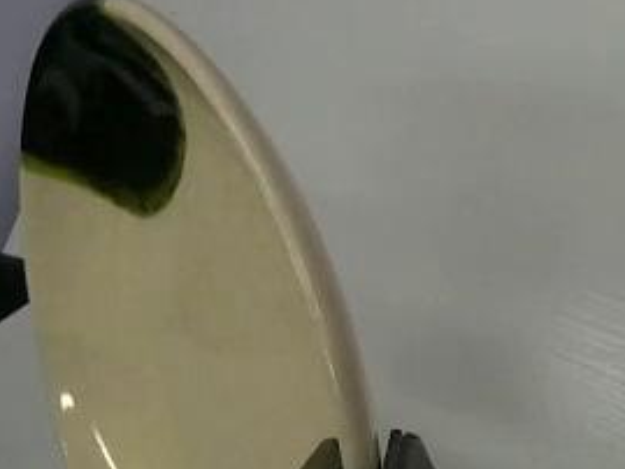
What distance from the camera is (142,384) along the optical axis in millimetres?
224

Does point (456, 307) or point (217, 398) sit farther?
point (456, 307)

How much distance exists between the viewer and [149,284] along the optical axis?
0.710 ft

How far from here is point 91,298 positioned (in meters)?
0.23

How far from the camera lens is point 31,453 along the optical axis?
64.0 centimetres

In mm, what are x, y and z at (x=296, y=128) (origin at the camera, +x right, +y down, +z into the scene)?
(-8, -61, 555)

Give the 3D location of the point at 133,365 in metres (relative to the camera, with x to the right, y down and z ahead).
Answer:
(-0.043, 0.032, 0.226)

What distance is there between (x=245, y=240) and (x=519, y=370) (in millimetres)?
251

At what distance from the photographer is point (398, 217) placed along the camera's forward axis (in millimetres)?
479

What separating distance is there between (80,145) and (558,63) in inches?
11.37

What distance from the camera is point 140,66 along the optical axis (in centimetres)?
18.6

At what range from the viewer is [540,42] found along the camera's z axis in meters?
0.45

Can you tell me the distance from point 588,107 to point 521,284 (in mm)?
87

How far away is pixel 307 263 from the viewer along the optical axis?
0.14 meters

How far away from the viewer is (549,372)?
38.9 cm

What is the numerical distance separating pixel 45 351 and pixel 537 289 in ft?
0.77

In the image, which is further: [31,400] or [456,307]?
[31,400]

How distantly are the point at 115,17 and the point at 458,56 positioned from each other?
330 millimetres

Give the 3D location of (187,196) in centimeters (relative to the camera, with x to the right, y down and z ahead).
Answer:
(-2.5, -0.7, 19.4)

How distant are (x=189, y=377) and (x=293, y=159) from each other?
348 millimetres

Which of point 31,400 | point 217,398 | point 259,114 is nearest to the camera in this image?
point 217,398

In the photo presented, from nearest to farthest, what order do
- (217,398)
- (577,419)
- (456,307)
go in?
1. (217,398)
2. (577,419)
3. (456,307)

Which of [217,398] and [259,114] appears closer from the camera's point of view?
[217,398]
